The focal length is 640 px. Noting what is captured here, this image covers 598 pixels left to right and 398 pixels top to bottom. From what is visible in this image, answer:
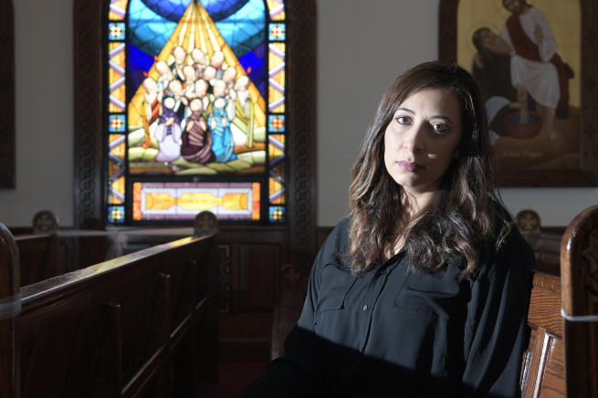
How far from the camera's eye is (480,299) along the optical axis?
1388mm

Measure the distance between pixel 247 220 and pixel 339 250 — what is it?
14.1 ft

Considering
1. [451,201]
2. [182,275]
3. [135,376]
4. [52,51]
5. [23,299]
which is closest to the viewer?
[23,299]

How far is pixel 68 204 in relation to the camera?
19.1 ft

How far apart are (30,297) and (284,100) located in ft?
16.0

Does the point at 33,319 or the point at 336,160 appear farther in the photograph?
the point at 336,160

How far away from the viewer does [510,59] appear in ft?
20.0

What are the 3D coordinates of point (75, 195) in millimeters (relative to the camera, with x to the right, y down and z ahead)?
(-2059, -29, 5797)

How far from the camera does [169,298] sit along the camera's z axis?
2985mm

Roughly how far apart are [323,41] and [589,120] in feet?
8.32

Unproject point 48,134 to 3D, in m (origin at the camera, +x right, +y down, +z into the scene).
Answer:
(-2.31, -0.59, 5.79)

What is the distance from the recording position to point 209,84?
5962 mm

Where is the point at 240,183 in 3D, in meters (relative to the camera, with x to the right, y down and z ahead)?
(-0.55, -0.14, 6.01)

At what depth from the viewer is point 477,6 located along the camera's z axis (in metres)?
6.05

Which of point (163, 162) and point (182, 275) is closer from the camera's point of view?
point (182, 275)

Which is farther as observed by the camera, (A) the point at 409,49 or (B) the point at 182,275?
(A) the point at 409,49

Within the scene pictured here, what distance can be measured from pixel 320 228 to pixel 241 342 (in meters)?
1.27

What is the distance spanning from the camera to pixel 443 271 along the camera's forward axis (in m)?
1.45

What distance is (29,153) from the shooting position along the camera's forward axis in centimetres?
578

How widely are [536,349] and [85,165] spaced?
509 cm

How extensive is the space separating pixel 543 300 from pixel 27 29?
5.60m

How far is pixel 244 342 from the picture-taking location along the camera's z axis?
5577mm

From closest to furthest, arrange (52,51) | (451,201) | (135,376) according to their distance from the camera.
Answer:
(451,201)
(135,376)
(52,51)
